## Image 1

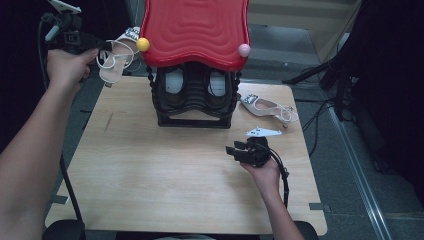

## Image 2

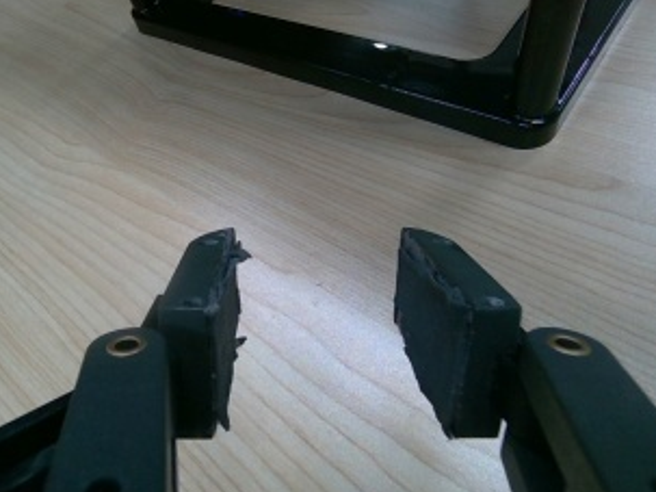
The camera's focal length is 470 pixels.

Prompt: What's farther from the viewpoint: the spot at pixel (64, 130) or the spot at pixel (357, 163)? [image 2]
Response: the spot at pixel (64, 130)

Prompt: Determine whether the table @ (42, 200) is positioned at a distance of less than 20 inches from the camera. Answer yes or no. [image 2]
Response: yes

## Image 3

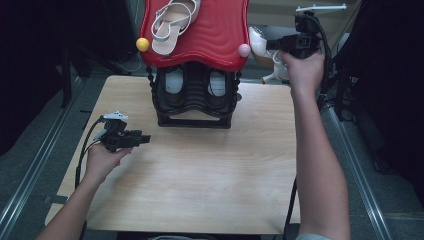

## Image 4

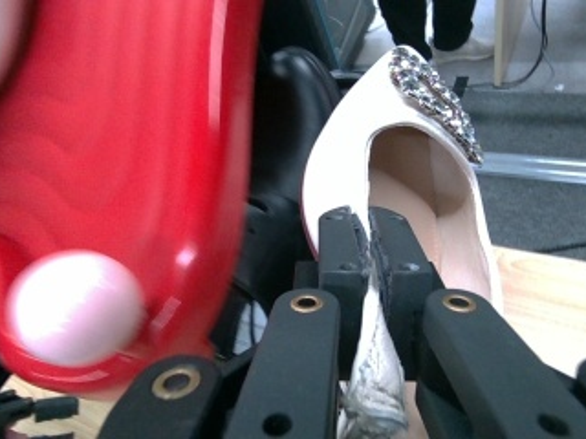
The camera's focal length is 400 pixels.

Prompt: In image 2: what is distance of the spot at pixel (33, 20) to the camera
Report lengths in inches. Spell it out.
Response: fourteen inches

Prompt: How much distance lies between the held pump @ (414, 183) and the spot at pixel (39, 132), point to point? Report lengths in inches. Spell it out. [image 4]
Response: seven inches

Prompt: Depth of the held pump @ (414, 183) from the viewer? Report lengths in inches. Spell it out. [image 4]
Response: seven inches

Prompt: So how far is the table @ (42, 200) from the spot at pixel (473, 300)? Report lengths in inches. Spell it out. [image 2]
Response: ten inches

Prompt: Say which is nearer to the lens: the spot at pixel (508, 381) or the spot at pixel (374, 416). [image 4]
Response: the spot at pixel (508, 381)

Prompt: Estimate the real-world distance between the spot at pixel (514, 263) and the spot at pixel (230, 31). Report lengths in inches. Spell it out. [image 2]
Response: eight inches

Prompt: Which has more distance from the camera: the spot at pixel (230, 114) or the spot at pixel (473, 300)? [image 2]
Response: the spot at pixel (230, 114)

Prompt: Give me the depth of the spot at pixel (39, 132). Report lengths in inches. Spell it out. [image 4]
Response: eight inches

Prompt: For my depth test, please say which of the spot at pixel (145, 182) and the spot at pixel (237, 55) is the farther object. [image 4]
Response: the spot at pixel (145, 182)

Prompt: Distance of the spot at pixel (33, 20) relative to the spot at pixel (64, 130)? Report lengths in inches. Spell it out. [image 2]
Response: six inches

